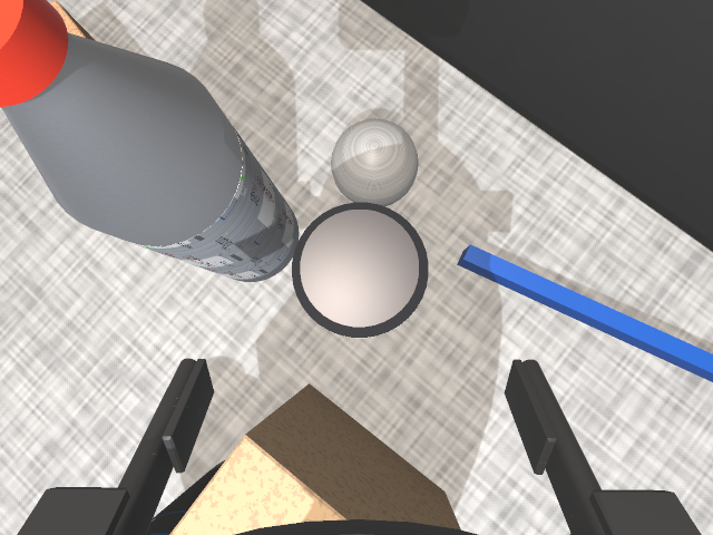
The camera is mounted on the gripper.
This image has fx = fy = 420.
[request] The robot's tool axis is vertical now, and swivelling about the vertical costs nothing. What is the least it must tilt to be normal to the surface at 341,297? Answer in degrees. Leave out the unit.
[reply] 0
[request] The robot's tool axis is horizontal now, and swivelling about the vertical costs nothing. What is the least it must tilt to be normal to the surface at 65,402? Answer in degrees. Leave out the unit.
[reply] 90
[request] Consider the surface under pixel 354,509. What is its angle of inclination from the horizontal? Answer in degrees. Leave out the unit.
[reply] 90
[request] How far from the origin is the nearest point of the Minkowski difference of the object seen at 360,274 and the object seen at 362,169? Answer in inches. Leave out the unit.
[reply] 1.1
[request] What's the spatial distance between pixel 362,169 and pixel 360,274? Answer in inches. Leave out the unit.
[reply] 4.3
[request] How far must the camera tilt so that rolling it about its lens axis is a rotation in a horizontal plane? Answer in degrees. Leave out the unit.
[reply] 9
